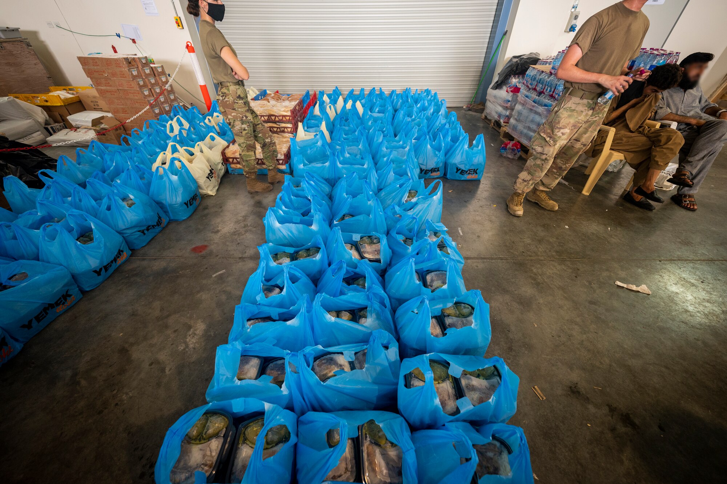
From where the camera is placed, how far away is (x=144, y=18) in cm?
507

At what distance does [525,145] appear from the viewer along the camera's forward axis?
158 inches

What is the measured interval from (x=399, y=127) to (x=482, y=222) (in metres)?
1.88

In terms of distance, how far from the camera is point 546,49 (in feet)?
17.6

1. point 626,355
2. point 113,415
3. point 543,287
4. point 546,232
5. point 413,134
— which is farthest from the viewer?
point 413,134

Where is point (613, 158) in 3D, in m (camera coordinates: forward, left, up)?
(3.09, -2.88, 0.96)

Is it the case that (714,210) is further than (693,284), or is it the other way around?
(714,210)

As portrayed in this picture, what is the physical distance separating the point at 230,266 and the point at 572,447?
254 cm

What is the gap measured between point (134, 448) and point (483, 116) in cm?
680

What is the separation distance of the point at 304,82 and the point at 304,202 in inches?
215

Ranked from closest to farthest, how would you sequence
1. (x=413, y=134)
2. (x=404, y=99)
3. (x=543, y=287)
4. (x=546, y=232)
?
(x=543, y=287) < (x=546, y=232) < (x=413, y=134) < (x=404, y=99)

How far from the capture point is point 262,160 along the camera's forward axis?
3436 millimetres

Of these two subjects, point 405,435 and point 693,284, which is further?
point 693,284

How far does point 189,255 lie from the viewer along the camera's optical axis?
7.95 feet

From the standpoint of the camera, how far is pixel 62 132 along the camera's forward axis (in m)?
4.47

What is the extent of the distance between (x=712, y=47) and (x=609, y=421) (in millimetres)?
8262

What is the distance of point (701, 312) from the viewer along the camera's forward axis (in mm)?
2023

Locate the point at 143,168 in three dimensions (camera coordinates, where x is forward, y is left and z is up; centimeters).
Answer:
(275, 227, 75)

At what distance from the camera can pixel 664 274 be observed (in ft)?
7.61

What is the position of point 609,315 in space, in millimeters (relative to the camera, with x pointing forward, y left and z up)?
(1979, -1814, -545)

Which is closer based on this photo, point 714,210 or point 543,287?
point 543,287

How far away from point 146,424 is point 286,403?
3.06ft

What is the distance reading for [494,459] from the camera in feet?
2.98
